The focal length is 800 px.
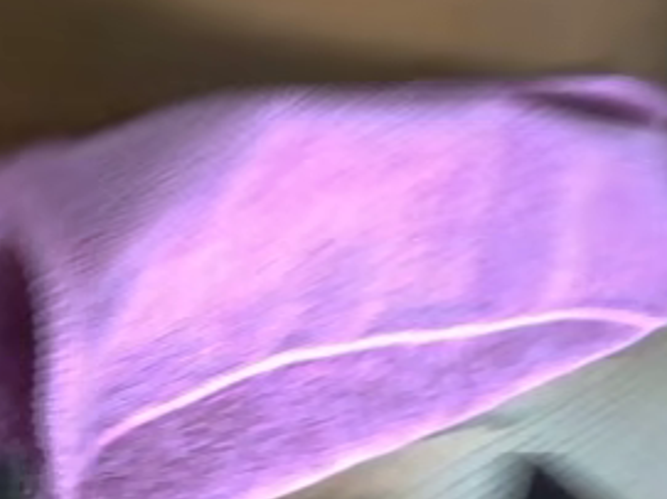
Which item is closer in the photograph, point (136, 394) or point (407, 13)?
point (136, 394)

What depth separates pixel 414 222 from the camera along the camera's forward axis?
240mm

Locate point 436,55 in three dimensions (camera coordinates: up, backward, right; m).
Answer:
(0.064, -0.266, 0.034)

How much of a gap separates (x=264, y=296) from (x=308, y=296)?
0.016m

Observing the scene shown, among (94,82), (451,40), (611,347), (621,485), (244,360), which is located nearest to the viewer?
(94,82)

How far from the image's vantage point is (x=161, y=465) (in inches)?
7.37

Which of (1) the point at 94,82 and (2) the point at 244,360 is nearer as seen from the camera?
(1) the point at 94,82

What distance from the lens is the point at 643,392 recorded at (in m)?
0.405

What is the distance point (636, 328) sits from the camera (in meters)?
0.342

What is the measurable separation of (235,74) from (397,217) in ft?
0.209

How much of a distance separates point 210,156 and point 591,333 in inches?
7.95

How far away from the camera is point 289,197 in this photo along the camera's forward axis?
199 millimetres

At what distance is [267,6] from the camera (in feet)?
0.691

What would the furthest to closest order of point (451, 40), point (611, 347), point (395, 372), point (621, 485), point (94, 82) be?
point (621, 485) > point (611, 347) > point (451, 40) > point (395, 372) > point (94, 82)

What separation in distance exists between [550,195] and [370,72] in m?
0.082

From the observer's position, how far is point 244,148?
0.181 meters

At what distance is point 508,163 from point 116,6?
0.456 feet

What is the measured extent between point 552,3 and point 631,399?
194mm

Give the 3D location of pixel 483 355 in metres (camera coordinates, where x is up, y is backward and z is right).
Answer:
(-0.035, -0.276, 0.050)

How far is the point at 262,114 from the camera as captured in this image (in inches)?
7.21

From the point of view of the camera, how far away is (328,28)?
0.228 metres

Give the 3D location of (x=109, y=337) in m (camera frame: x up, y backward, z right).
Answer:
(-0.018, -0.163, -0.047)

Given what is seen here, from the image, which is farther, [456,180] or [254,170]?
[456,180]
